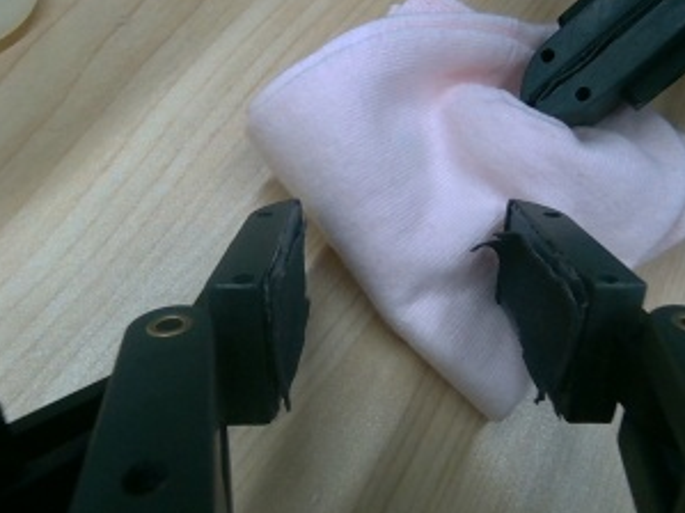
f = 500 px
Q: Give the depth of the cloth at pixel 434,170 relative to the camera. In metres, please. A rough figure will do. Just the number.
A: 0.10
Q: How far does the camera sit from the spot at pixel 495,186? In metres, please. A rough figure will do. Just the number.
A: 0.10
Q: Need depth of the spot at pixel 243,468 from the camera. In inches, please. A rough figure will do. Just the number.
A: 4
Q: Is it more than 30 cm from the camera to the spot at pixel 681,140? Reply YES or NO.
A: NO
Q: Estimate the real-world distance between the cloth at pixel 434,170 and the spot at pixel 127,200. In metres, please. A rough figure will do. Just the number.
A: 0.07
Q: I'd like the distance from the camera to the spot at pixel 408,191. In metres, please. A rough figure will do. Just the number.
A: 0.09
